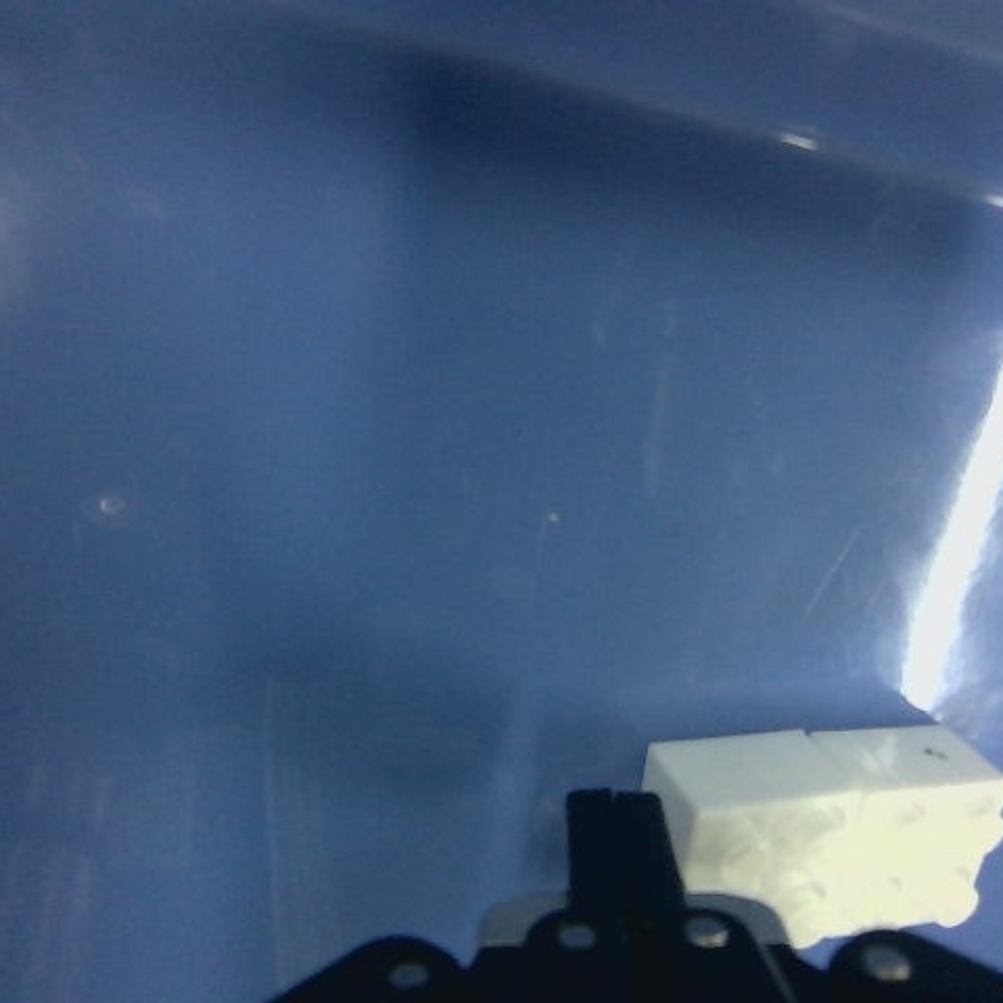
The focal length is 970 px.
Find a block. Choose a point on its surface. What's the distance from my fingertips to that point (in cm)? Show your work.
Where the fingertips would meet: at (611, 852), depth ≈ 16.0 cm
Block: at (853, 830), depth ≈ 16.6 cm
Forward = object depth − fingertip depth = 16.6 − 16.0 = 0.6 cm
Right of the fingertips ≈ 4.2 cm
Down from the fingertips ≈ -0.2 cm
Distance = √(forward² + right² + down²) = √(0.6² + 4.2² + (-0.2)²) = 4.2 cm
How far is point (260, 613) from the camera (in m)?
0.140
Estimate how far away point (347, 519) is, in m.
0.140
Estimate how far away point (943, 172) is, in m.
0.150
